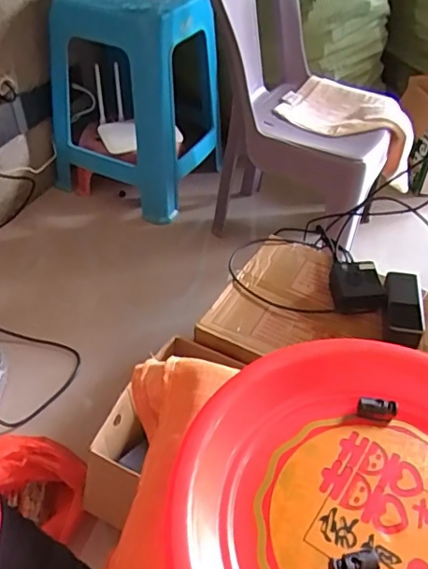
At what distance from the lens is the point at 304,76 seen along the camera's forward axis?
1236 mm

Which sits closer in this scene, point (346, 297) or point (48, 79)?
point (346, 297)

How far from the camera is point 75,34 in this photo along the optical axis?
114.4 cm

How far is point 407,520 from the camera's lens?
0.329 meters

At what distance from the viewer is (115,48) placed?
1125 mm

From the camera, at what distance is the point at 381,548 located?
0.314 meters

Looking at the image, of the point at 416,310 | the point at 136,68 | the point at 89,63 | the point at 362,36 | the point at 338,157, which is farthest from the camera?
the point at 362,36

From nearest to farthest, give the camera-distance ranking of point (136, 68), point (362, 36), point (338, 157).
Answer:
point (338, 157)
point (136, 68)
point (362, 36)

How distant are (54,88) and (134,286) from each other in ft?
1.650

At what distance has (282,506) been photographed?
1.091 ft

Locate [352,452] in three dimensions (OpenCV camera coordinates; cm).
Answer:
(9.3, 11.3, 36.0)

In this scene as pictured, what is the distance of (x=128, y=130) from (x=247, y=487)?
1.113 m

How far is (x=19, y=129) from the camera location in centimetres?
128.7

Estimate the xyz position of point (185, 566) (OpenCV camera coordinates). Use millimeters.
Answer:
(-15, 149, 286)

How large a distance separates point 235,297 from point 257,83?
0.557 m

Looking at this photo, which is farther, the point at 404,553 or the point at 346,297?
the point at 346,297

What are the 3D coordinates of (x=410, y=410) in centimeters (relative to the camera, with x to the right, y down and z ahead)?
(14.2, 9.1, 38.5)

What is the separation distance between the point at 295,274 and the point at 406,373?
0.575 m

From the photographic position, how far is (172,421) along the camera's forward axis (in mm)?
398

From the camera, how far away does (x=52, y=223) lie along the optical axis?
1.349 metres

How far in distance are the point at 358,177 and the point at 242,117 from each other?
0.251 metres

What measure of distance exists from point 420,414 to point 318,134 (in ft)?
2.797

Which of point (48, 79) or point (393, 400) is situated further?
point (48, 79)
